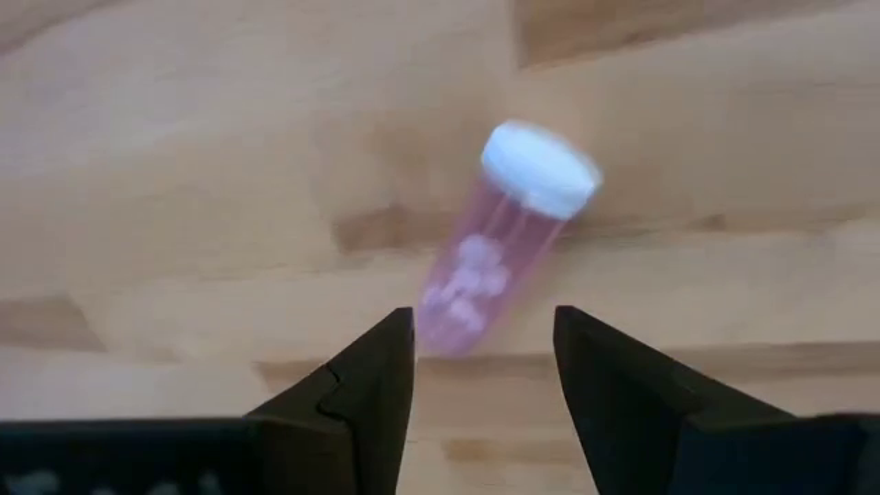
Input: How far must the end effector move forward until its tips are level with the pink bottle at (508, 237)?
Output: 1.7 centimeters.
